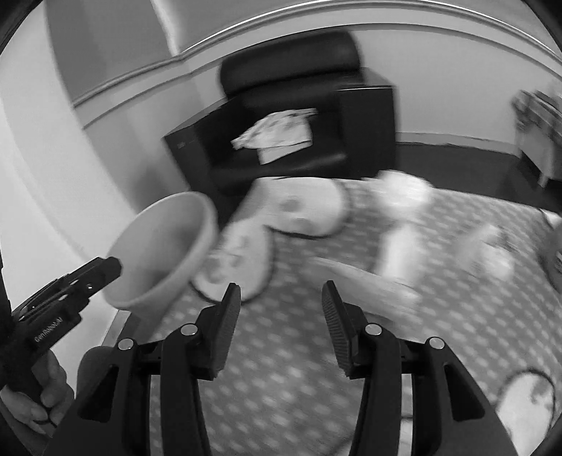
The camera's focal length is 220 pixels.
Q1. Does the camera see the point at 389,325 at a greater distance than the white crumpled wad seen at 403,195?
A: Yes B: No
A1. B

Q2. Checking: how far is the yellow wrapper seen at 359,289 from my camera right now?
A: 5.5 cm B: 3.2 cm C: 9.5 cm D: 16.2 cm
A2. D

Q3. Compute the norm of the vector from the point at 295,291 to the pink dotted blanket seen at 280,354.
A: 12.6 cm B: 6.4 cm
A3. B

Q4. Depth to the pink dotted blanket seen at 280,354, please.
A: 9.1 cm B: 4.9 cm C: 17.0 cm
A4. C

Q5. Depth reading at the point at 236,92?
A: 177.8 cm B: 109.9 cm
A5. B

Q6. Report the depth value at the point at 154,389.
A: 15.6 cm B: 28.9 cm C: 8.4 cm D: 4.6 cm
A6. A

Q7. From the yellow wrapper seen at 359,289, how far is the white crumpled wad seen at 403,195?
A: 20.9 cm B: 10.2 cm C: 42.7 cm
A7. B

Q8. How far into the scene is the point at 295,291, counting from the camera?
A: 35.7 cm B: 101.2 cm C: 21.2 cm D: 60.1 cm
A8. C

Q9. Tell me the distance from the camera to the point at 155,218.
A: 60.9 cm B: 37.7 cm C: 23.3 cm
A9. B

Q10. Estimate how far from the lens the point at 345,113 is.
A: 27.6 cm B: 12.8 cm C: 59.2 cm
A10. C

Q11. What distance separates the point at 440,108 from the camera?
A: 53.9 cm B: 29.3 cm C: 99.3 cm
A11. C

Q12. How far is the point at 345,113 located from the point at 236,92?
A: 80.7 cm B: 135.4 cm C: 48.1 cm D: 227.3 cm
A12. A

